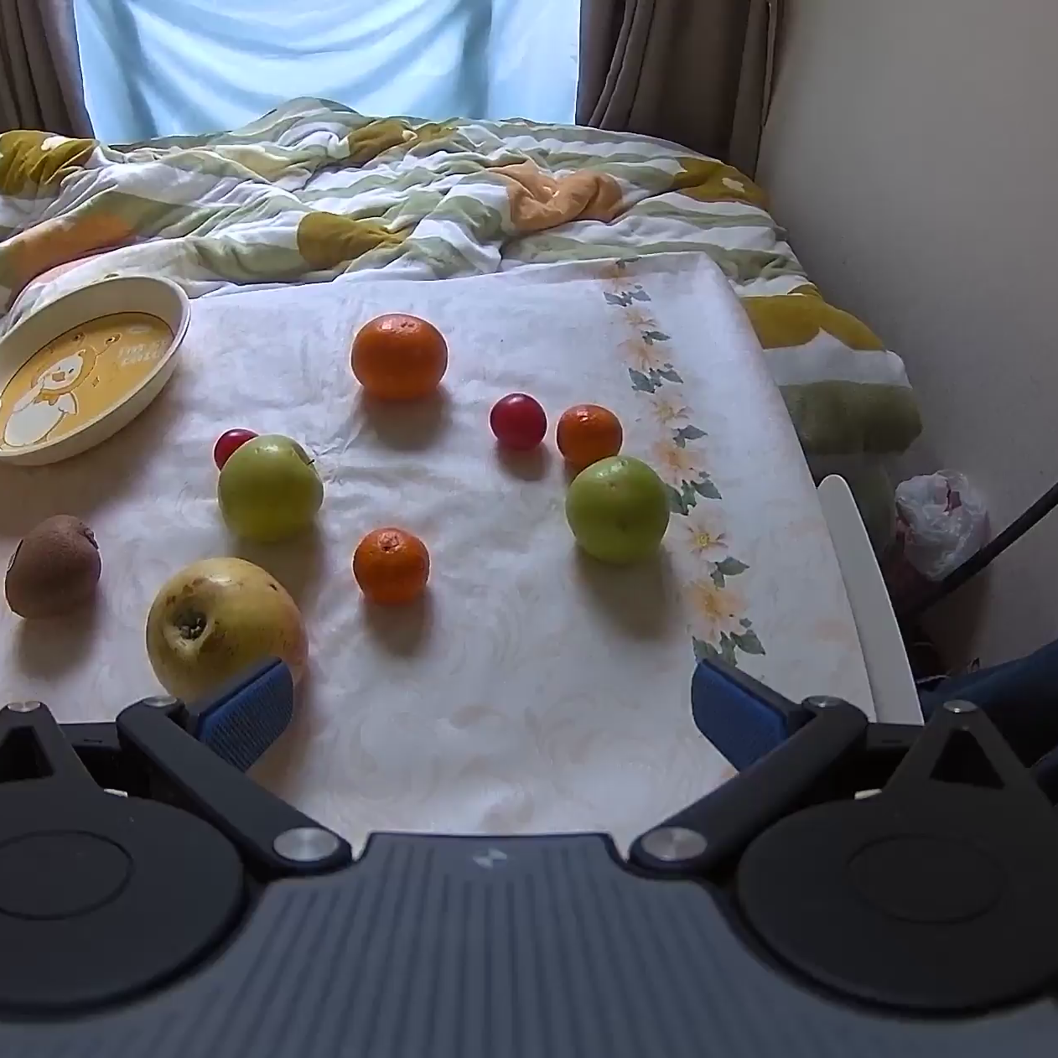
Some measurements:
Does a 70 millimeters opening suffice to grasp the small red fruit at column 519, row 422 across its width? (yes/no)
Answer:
Yes
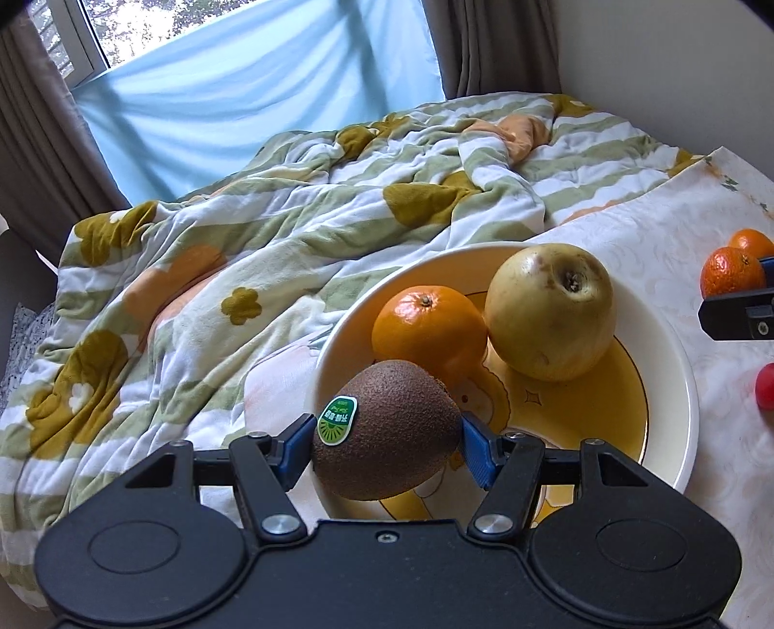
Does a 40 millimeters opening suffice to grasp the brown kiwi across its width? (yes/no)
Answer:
No
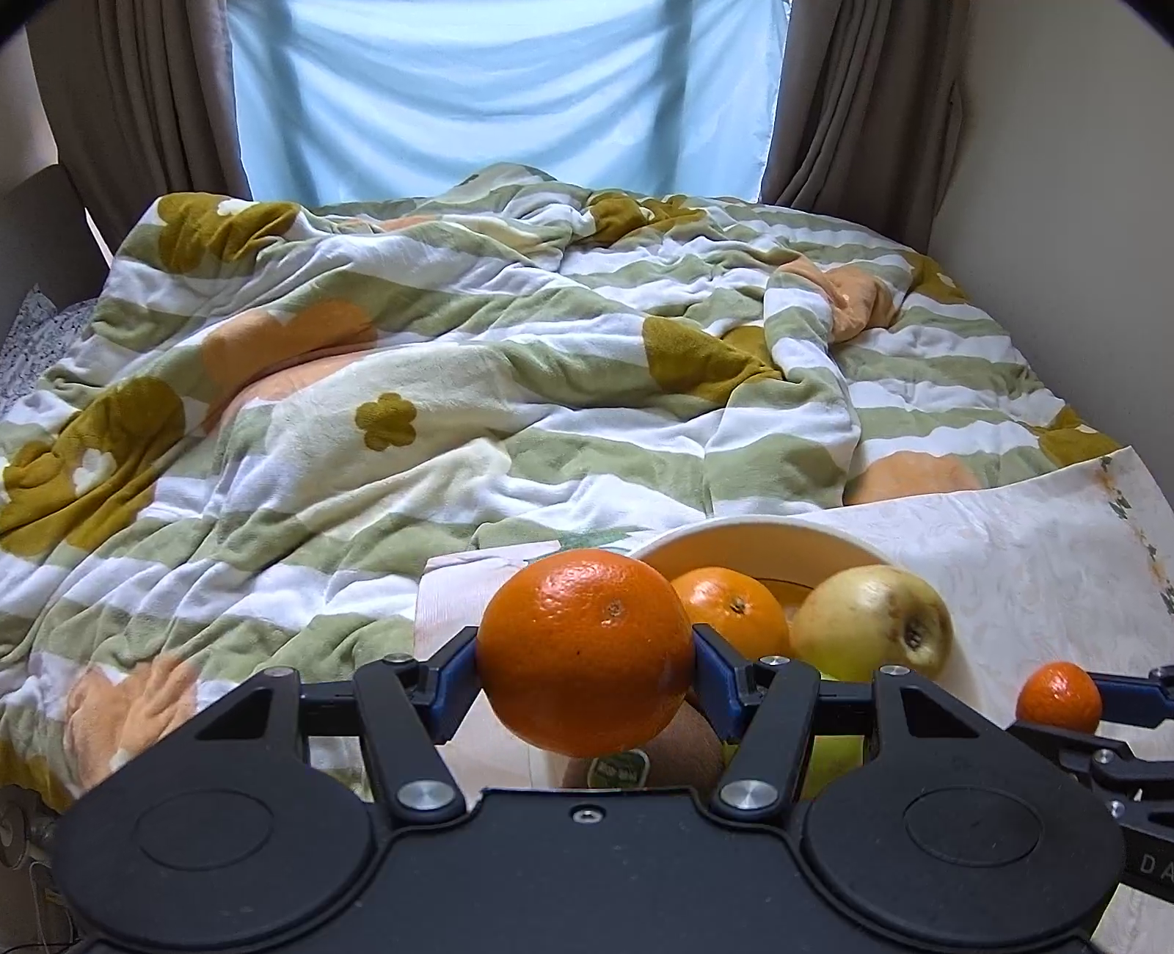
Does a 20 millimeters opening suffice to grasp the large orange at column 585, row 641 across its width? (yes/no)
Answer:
No
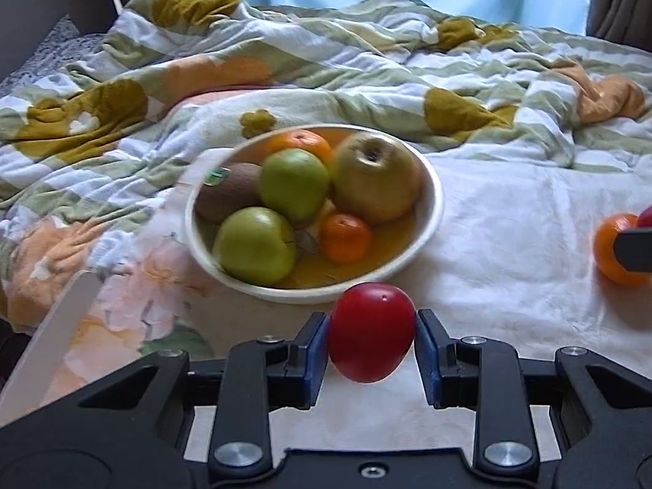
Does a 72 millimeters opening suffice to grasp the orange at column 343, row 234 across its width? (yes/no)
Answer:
Yes
